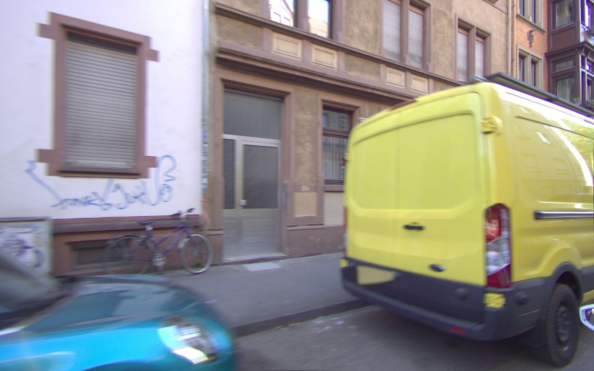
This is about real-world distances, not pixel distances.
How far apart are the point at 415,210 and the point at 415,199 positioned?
105mm

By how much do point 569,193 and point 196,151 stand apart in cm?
537

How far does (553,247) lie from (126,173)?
5733 mm

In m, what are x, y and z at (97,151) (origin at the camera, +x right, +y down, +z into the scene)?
(-3.37, -0.59, 5.11)

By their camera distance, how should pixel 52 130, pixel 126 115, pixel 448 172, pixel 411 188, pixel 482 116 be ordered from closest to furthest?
pixel 482 116 < pixel 448 172 < pixel 411 188 < pixel 52 130 < pixel 126 115

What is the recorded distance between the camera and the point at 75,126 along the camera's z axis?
4.93m

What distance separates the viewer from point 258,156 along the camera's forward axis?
26.8ft

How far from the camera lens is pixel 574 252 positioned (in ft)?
9.94

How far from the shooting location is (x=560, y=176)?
2.98 meters

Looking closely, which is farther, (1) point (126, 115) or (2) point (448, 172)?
(1) point (126, 115)

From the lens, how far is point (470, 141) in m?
2.54

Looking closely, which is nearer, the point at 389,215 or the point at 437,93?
the point at 437,93

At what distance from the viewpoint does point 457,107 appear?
8.64 feet

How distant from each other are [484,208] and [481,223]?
121 millimetres

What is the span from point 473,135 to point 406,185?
0.74m

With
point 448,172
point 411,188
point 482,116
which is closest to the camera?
point 482,116

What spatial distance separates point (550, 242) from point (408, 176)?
4.40 feet

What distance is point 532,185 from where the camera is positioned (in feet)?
8.76

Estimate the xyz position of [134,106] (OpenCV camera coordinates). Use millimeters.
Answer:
(-2831, -1344, 5225)

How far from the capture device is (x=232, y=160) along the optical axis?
20.5 feet

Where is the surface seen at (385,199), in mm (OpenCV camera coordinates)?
(912, 117, 3235)

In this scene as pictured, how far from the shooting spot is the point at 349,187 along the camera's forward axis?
3.78m

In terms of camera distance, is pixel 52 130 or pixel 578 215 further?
pixel 52 130
